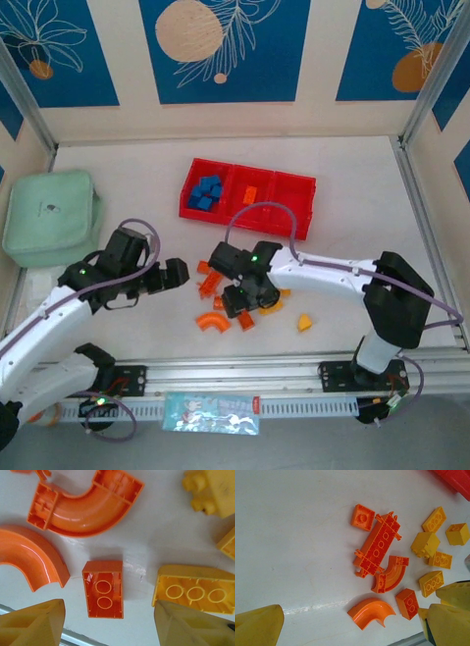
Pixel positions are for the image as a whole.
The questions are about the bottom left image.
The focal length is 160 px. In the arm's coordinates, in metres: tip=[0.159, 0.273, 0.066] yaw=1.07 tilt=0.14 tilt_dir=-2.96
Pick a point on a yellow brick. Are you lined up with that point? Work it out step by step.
Yellow brick: pixel (196, 589)
Going straight down, the gripper lands at: (113, 579)
Error right in the picture ≈ 0.065 m
Error up in the picture ≈ -0.006 m
Picture right, in the arm's axes = (cos(yaw), sin(yaw)) = (cos(1.07), sin(1.07)) = (0.480, 0.877)
Picture up, in the arm's axes = (-sin(yaw), cos(yaw)) = (-0.877, 0.480)
Move = error right * picture right + error up * picture up = 0.065 * (0.480, 0.877) + (-0.006) * (-0.877, 0.480) = (0.036, 0.054) m
Target = tip + move = (0.159, 0.273) + (0.036, 0.054) = (0.195, 0.327) m
Distance to move = sqrt(0.036^2 + 0.054^2) = 0.065 m
Lined up (within 0.02 m)? 0.065 >= 0.02, so no
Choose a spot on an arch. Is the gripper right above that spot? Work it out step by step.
Arch: pixel (25, 555)
Going straight down, the gripper lands at: (113, 579)
Error right in the picture ≈ -0.077 m
Error up in the picture ≈ 0.014 m
Picture right, in the arm's axes = (cos(yaw), sin(yaw)) = (cos(1.07), sin(1.07)) = (0.480, 0.877)
Picture up, in the arm's axes = (-sin(yaw), cos(yaw)) = (-0.877, 0.480)
Move = error right * picture right + error up * picture up = -0.077 * (0.480, 0.877) + 0.014 * (-0.877, 0.480) = (-0.049, -0.061) m
Target = tip + move = (0.159, 0.273) + (-0.049, -0.061) = (0.110, 0.212) m
Distance to move = sqrt((-0.049)^2 + (-0.061)^2) = 0.078 m
Lined up (within 0.02 m)? 0.078 >= 0.02, so no
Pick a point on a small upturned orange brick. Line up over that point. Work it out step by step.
Small upturned orange brick: pixel (102, 589)
Going straight down, the gripper lands at: (113, 579)
Error right in the picture ≈ -0.009 m
Error up in the picture ≈ -0.011 m
Picture right, in the arm's axes = (cos(yaw), sin(yaw)) = (cos(1.07), sin(1.07)) = (0.480, 0.877)
Picture up, in the arm's axes = (-sin(yaw), cos(yaw)) = (-0.877, 0.480)
Move = error right * picture right + error up * picture up = -0.009 * (0.480, 0.877) + (-0.011) * (-0.877, 0.480) = (0.005, -0.013) m
Target = tip + move = (0.159, 0.273) + (0.005, -0.013) = (0.164, 0.260) m
Distance to move = sqrt(0.005^2 + (-0.013)^2) = 0.014 m
Lined up already (within 0.02 m)? 0.014 < 0.02, so yes
